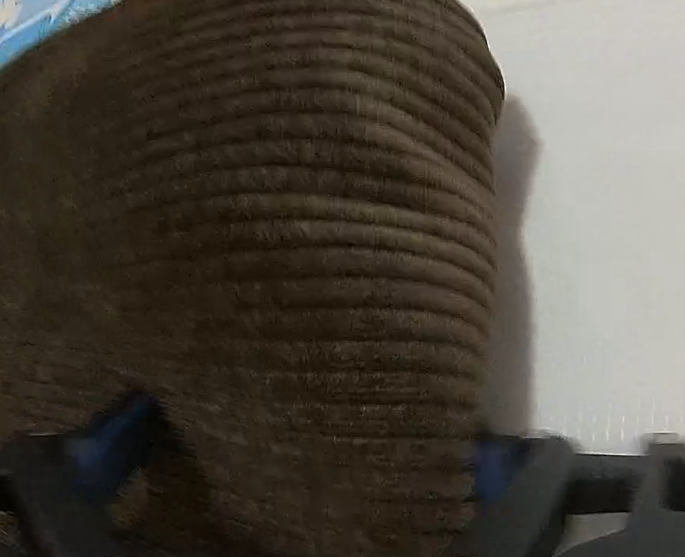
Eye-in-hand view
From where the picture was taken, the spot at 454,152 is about 12.8 centimetres away.
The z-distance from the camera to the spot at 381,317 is 11.3 centimetres.
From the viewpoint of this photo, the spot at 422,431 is 11.1 centimetres away.
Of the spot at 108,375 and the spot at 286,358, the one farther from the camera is the spot at 108,375.
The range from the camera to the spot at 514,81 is 20.7 centimetres.
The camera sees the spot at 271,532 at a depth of 11.7 centimetres.
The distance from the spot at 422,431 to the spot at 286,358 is 3.1 centimetres.
